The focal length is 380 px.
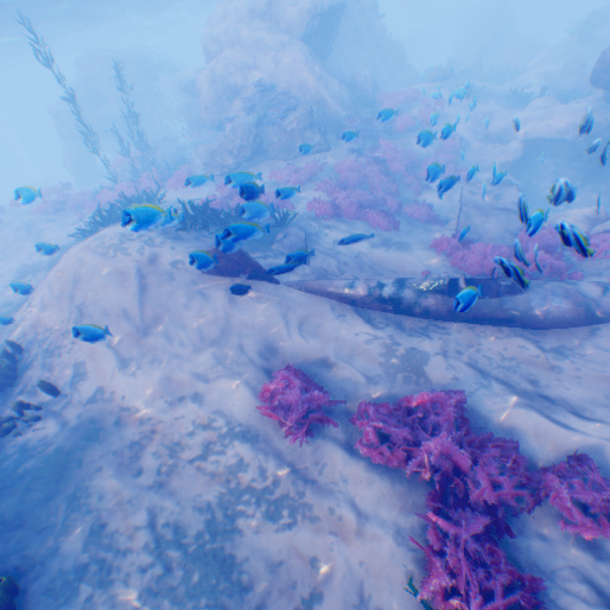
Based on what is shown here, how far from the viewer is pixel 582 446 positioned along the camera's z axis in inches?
239

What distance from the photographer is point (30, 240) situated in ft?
63.2

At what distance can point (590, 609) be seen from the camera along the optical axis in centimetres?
445

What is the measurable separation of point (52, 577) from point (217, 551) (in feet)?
8.04

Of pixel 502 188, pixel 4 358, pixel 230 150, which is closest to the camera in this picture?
pixel 4 358

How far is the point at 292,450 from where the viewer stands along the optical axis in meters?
6.56

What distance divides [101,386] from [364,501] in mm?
5945

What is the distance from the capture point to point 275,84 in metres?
21.0

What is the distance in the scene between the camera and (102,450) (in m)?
7.08

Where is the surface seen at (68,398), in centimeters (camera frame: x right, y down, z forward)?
(-506, 200, 828)

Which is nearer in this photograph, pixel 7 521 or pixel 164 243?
pixel 7 521

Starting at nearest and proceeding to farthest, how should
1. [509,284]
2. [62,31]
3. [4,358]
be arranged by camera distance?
[509,284] → [4,358] → [62,31]

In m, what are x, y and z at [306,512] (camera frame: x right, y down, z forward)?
(0.04, 3.21, 5.86)

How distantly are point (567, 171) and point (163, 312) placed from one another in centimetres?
2083

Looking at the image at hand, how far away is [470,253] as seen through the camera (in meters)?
10.2

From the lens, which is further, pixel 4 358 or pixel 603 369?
pixel 4 358

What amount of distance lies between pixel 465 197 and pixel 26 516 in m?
14.1

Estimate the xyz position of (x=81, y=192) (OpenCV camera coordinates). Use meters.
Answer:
(-13.33, -6.70, 23.19)

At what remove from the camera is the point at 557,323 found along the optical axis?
8.19 meters

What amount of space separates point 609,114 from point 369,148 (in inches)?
438

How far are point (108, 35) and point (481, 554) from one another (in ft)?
199

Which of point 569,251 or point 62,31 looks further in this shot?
point 62,31

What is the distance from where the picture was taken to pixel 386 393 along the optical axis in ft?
23.8
